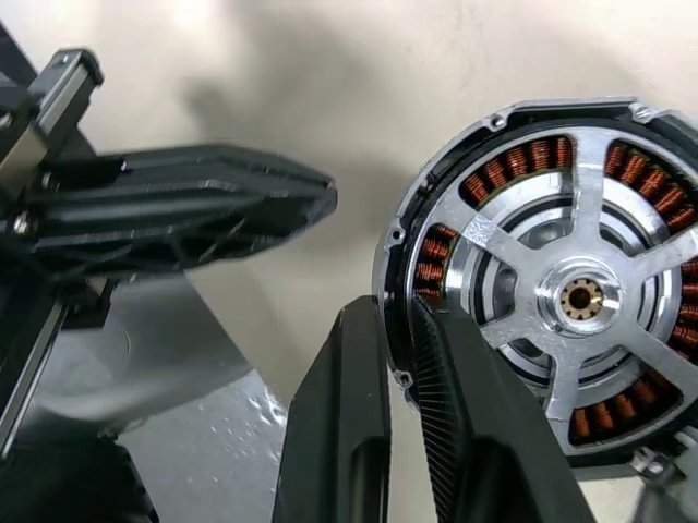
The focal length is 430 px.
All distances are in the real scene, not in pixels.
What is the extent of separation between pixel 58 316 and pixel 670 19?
0.668 feet

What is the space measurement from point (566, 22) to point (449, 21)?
39mm

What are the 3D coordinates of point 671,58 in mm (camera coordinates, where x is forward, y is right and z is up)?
(136, 104, 66)

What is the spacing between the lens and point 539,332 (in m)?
0.091

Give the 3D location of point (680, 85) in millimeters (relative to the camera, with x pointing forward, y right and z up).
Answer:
(135, 106, 57)

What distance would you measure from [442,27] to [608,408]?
0.443 feet

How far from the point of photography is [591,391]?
0.093 meters

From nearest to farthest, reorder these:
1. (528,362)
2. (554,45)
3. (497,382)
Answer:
(497,382) < (528,362) < (554,45)

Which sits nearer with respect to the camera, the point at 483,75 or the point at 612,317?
the point at 612,317

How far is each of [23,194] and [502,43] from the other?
153mm

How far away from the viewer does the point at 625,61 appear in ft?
0.458

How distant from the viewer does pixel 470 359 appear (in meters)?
0.070

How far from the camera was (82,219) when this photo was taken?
10.3 cm

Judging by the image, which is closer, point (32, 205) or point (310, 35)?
point (32, 205)

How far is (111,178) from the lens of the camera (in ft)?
0.350

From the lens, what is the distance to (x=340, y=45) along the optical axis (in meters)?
0.165

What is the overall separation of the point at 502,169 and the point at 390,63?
0.088 meters

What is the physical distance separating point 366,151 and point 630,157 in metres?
0.090

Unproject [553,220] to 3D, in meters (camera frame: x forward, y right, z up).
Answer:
(0.092, 0.045, 0.009)

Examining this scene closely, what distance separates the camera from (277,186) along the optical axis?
0.348 feet

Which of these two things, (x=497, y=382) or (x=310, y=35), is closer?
(x=497, y=382)

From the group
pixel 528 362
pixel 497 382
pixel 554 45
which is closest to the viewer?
pixel 497 382

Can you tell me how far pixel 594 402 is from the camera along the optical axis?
0.302 feet
